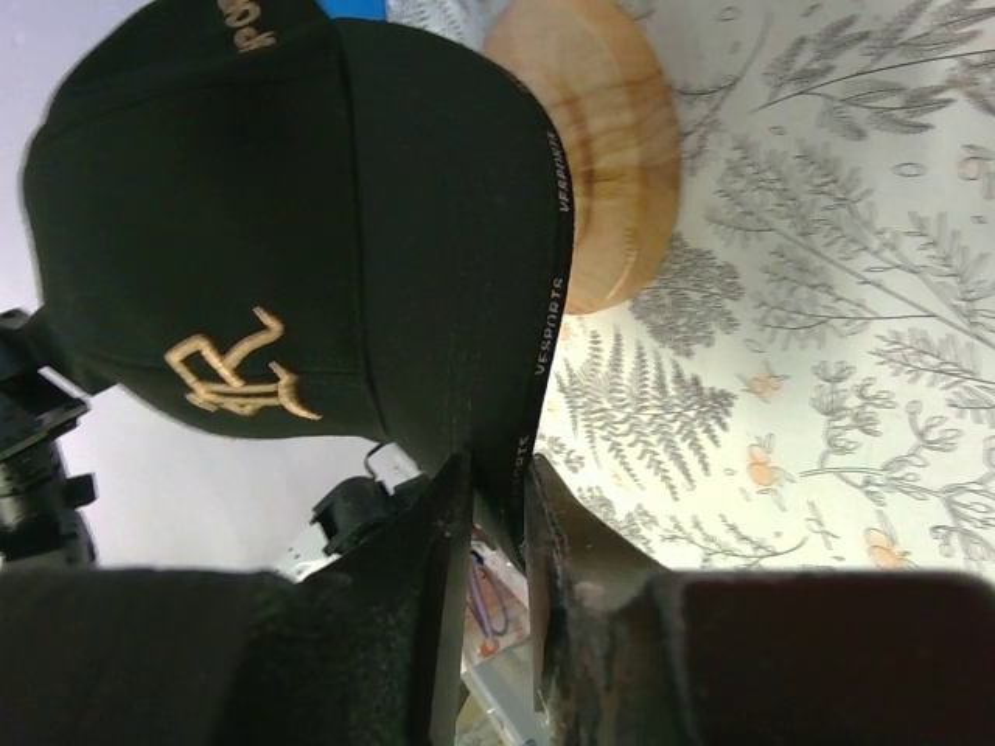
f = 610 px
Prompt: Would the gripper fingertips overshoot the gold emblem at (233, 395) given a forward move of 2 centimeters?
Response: no

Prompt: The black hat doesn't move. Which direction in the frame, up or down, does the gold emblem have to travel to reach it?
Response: up

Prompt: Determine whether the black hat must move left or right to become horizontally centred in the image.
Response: right

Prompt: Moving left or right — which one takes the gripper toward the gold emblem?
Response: left

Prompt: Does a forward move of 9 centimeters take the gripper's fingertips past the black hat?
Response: yes

